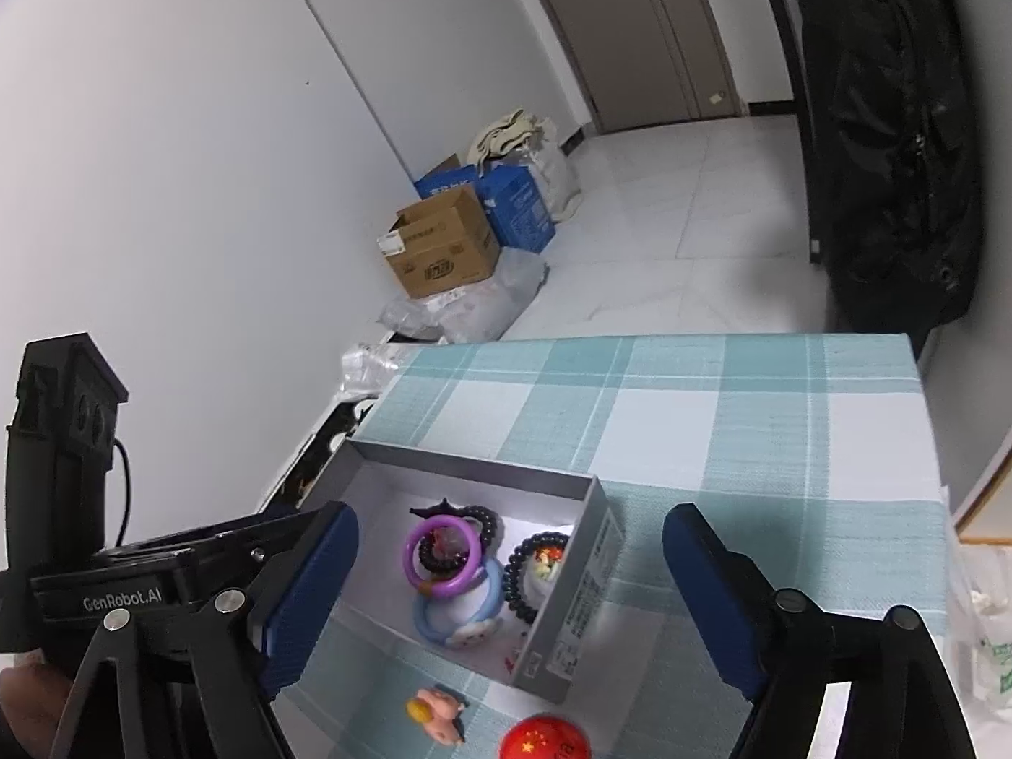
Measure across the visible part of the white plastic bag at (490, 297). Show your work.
Real size ≈ 41.9 cm
Edges: (411, 336), (545, 271)
Size in pixels = √((545 − 411)² + (336 − 271)²) = 149 px
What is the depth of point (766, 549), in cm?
18.3
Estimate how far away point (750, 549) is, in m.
0.188
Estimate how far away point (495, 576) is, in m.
0.227
